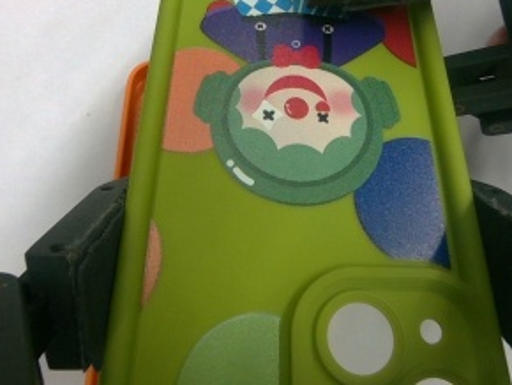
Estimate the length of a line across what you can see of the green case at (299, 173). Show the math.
Actual size ≈ 7.1 cm
Edges: (131, 173), (466, 173)
Size in the image = 466 - 131 = 335 px
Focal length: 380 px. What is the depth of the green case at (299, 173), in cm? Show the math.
Distance from the camera = focal length * actual size / size in the image = 380 * 7.1 / 335 = 8.1 cm
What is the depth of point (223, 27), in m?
0.094
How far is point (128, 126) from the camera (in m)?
0.170
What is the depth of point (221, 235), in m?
0.077
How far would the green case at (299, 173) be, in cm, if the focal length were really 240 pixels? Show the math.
Distance from the camera = focal length * actual size / size in the image = 240 * 7.1 / 335 = 5.1 cm
